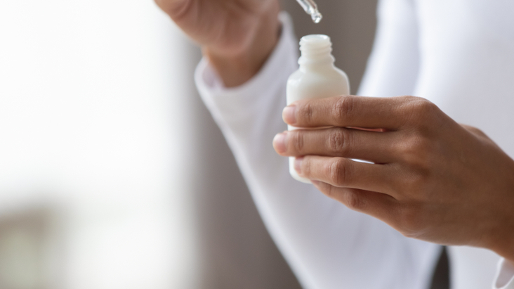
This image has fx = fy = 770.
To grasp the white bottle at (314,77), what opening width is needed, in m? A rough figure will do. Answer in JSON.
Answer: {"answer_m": 0.03}
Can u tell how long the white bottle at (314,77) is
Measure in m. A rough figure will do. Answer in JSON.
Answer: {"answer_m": 0.08}
